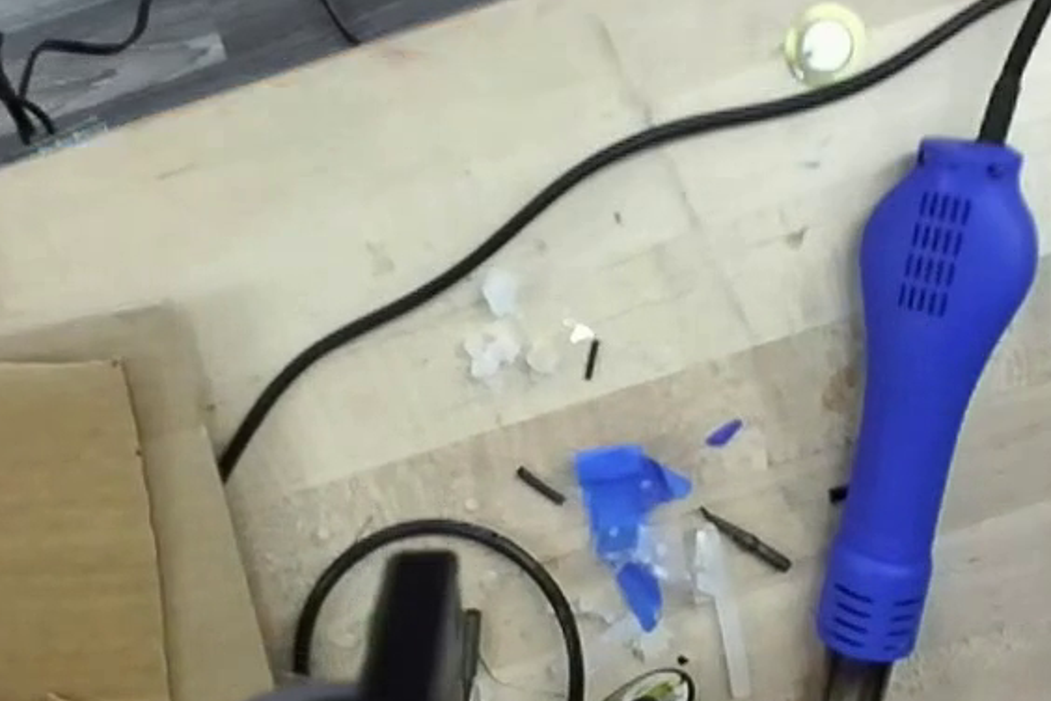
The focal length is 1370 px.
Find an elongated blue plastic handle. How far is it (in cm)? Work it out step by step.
Location: (951, 233)
Endpoints: (900, 658), (962, 139)
Size in the image = √((962 − 900)² + (658 − 139)²) = 523 px
Physical size ≈ 18.0 cm
Distance = focal length × physical size ÷ size in the image = 1370 × 18.0 ÷ 523 = 47.2 cm
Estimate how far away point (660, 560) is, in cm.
49.2
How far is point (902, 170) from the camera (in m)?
0.462
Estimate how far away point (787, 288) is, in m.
0.474
